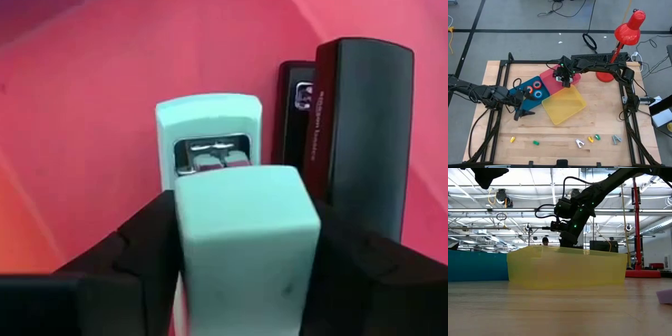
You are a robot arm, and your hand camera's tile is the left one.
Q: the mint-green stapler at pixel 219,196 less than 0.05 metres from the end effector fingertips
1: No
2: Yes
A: 2: Yes
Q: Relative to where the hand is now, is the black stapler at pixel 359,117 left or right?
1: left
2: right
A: 2: right
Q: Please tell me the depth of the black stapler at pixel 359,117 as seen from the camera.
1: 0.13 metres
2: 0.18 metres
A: 1: 0.13 metres
